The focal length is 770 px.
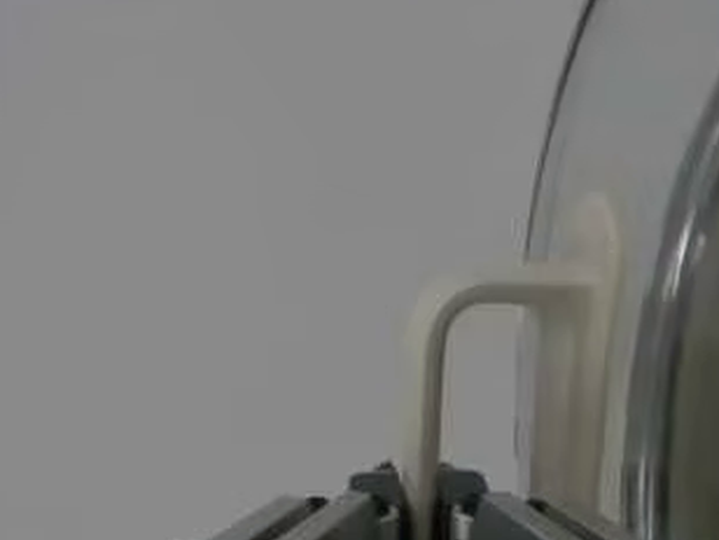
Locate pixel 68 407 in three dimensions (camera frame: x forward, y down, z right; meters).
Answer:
(0.505, 0.090, -0.189)

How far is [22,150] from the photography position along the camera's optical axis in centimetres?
50.1

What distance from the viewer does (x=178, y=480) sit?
507mm

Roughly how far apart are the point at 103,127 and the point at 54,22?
2.91 inches

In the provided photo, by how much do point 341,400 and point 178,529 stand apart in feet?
0.464

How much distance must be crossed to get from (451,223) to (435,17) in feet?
0.407

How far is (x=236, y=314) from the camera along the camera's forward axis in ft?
1.605

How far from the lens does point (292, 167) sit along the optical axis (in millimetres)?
480

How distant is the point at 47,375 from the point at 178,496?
116 millimetres

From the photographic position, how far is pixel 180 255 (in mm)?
490

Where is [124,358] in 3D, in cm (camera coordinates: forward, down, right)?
(49.7, 5.7, -15.0)

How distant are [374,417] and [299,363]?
0.197 feet

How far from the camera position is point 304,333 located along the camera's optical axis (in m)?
0.490

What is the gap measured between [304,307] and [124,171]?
0.143 meters

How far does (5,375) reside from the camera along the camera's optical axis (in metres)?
0.506

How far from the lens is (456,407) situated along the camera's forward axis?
1.667 feet

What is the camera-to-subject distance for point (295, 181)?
480 mm

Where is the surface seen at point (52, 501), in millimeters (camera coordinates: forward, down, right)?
(514, 154, -205)
